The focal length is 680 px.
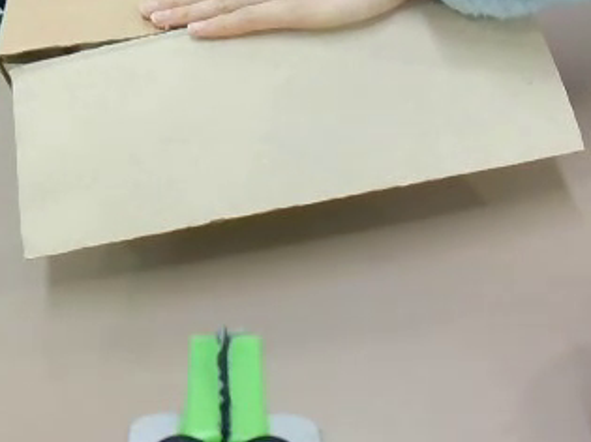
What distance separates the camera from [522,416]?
1.128ft

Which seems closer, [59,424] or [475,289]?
[59,424]

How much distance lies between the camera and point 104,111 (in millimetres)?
376

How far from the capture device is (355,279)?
0.402 m

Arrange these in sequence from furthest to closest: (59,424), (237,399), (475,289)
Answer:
(475,289), (59,424), (237,399)

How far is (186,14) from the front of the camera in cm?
39.6

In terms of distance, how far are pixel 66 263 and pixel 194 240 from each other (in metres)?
0.087

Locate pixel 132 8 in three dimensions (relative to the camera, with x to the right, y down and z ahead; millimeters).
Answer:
(-105, -141, 417)

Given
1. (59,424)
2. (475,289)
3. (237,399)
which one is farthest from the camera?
(475,289)

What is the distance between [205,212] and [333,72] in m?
0.109

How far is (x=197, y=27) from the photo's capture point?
388 mm

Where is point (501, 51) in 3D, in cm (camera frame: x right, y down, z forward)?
(12.6, -9.9, 38.1)

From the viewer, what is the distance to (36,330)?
1.297 ft

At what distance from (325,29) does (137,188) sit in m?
0.144

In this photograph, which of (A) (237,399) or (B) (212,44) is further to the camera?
(B) (212,44)

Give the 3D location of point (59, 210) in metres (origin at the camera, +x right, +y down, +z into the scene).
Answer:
(-0.132, -0.005, 0.359)

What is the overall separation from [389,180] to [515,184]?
12.1 centimetres

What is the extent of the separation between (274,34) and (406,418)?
231mm

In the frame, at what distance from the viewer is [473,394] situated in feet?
1.163

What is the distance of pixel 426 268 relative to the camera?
40.3 centimetres

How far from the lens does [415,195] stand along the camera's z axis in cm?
43.5
